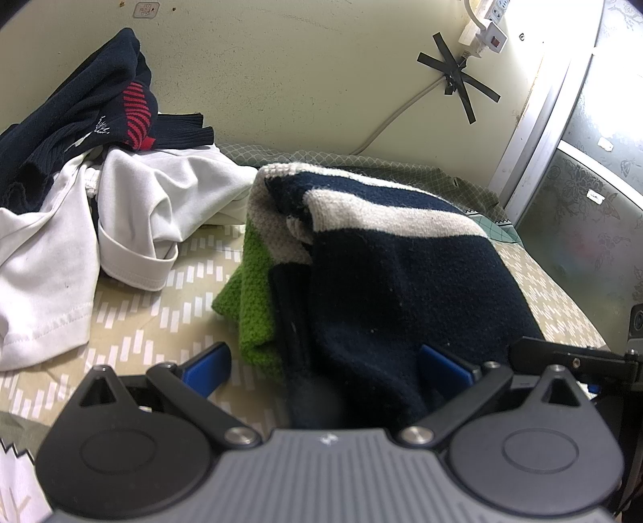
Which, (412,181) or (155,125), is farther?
(412,181)

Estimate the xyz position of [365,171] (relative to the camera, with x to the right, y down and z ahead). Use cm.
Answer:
(6.4, -17.7, 47.5)

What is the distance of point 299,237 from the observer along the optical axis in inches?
5.52

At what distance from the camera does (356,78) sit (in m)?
0.393

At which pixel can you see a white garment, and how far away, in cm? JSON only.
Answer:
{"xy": [133, 209], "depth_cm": 14.8}

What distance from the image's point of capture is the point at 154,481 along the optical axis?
4.3 cm

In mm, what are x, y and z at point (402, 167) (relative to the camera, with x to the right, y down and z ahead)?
(137, -200, 505)

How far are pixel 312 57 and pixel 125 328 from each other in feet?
1.364

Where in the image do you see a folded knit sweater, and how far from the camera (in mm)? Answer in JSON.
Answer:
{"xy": [394, 266], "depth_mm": 139}

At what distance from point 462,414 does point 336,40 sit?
0.473 metres

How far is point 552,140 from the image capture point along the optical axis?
48.3 centimetres

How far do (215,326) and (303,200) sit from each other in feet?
0.304

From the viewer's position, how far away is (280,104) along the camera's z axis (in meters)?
0.384

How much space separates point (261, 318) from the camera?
0.138m

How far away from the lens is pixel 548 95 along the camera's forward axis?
18.09 inches

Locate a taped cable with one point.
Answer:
[454, 81]

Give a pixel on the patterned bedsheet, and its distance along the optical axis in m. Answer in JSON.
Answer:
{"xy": [133, 318], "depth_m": 0.150}

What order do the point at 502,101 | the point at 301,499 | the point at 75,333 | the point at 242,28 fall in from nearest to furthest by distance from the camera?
1. the point at 301,499
2. the point at 75,333
3. the point at 242,28
4. the point at 502,101

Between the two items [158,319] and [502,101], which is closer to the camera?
[158,319]

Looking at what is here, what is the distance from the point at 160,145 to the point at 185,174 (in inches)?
3.05

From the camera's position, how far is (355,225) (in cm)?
13.2
